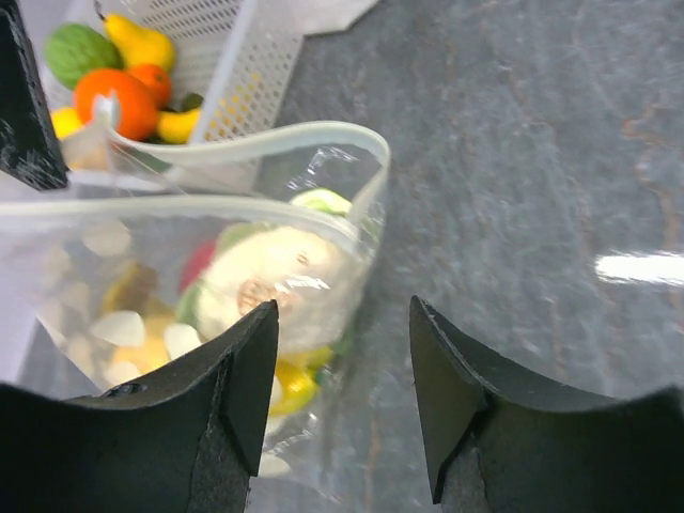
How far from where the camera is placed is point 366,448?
29.3cm

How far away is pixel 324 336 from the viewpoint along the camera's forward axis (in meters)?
0.24

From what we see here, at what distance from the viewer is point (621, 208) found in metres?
0.25

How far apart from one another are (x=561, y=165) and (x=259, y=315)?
9.45 inches

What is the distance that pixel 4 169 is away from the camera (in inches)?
7.05

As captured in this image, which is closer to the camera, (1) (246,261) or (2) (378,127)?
(1) (246,261)

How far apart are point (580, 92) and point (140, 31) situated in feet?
1.61

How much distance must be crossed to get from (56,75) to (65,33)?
0.155 feet

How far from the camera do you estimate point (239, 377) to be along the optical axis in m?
0.10

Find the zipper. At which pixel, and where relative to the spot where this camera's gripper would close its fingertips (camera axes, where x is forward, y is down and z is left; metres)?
[267,139], offset (0.076, -0.083, 0.042)

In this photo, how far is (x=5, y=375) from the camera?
1.801 feet

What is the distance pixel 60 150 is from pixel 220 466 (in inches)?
7.07

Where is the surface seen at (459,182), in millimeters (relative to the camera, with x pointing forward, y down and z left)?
(312, -57, -82)

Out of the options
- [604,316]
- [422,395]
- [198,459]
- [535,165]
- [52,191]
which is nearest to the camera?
[198,459]

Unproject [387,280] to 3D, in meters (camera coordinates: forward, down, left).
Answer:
(0.319, 0.017, -0.030)

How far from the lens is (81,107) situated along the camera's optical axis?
0.42 meters

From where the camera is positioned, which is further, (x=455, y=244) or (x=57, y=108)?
(x=57, y=108)

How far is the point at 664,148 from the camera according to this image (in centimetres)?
25.1
